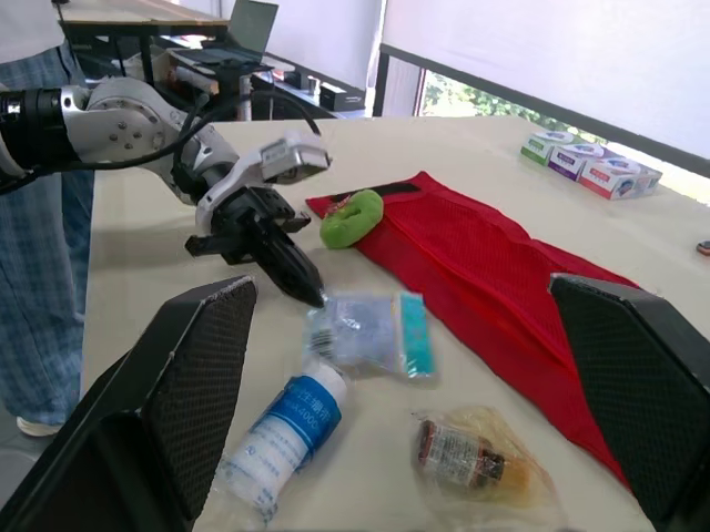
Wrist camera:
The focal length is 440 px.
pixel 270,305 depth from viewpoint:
34 cm
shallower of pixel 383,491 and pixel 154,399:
Pixel 154,399
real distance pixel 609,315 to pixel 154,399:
8 cm
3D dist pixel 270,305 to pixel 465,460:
18 cm
